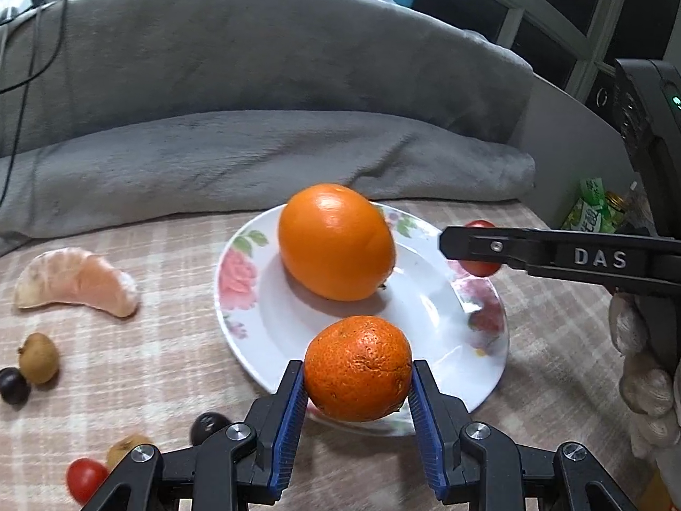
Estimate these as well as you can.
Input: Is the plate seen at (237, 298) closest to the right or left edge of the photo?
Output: left
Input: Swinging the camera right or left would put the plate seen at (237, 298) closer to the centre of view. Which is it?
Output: left
